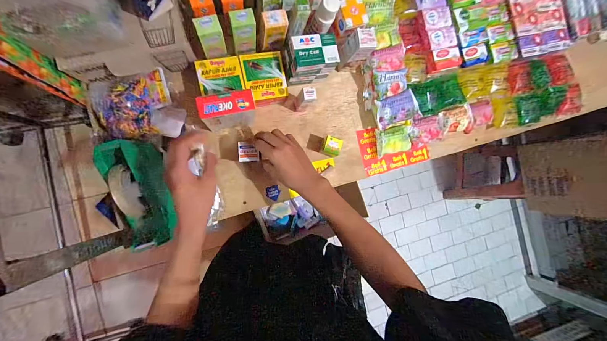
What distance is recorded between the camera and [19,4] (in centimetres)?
36.5

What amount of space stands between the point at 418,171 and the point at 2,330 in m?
2.110

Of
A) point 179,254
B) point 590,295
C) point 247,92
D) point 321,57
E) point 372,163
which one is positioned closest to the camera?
point 179,254

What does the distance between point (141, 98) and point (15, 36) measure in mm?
166

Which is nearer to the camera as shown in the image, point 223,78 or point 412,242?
point 223,78

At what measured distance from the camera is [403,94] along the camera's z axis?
0.590 meters

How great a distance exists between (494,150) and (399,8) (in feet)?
4.649

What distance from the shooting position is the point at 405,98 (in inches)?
23.15

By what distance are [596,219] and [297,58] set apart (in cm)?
176.7

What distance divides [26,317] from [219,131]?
4.510 ft

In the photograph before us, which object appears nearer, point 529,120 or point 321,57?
point 321,57

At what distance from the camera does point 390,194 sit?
1.477 metres

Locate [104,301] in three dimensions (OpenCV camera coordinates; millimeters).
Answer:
(-967, 639, 1243)

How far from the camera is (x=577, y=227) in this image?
1.438 metres

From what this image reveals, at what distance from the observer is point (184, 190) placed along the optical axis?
371 mm

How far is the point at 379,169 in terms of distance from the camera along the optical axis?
2.052 feet

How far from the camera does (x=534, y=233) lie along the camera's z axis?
63.03 inches

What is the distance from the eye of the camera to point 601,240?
1318mm

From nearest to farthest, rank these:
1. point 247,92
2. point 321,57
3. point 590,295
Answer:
1. point 247,92
2. point 321,57
3. point 590,295

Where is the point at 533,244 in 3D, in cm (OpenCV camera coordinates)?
(146.1, 47.1, 162.3)

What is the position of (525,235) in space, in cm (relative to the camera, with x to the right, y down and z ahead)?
(141.7, 41.5, 163.1)

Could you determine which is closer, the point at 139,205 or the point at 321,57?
the point at 139,205

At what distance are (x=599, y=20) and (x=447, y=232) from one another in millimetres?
1150
